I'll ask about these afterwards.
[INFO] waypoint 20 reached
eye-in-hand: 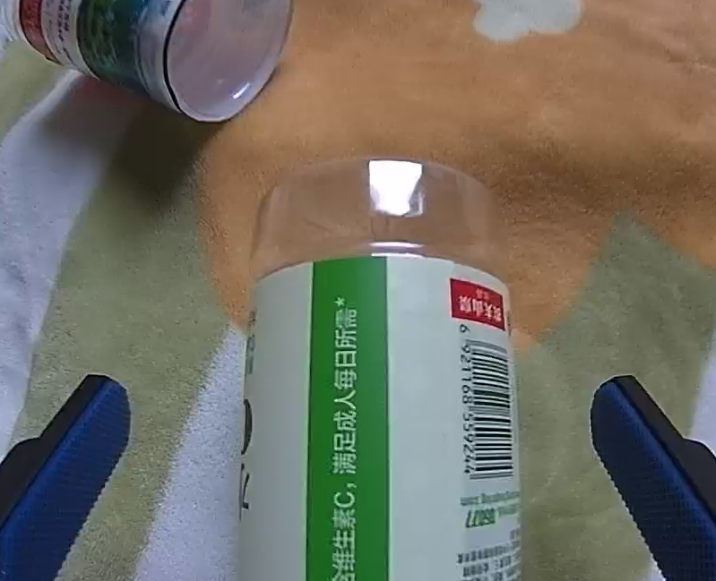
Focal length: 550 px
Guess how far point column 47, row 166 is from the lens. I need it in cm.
19.5 cm

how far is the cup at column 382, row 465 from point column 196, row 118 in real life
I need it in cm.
12.7 cm

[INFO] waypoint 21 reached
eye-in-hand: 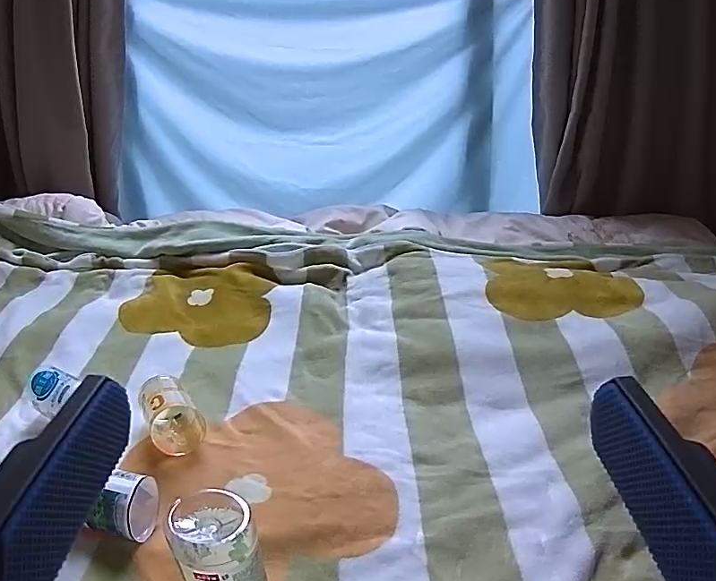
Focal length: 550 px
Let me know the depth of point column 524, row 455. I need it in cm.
53.8 cm

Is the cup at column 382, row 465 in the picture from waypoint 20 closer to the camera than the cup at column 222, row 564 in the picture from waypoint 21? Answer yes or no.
yes

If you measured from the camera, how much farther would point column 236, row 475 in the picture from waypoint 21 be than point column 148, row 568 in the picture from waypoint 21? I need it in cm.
12.3 cm

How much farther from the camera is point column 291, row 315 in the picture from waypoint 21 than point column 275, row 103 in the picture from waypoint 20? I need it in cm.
62.4 cm

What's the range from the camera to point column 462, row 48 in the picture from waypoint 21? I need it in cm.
125.4 cm

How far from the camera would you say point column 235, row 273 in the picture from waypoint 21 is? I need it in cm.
88.9 cm

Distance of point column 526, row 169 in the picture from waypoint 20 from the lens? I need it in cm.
15.9 cm

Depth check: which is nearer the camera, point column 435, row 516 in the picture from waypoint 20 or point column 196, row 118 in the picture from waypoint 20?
point column 435, row 516 in the picture from waypoint 20

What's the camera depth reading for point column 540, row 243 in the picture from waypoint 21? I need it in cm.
104.6 cm

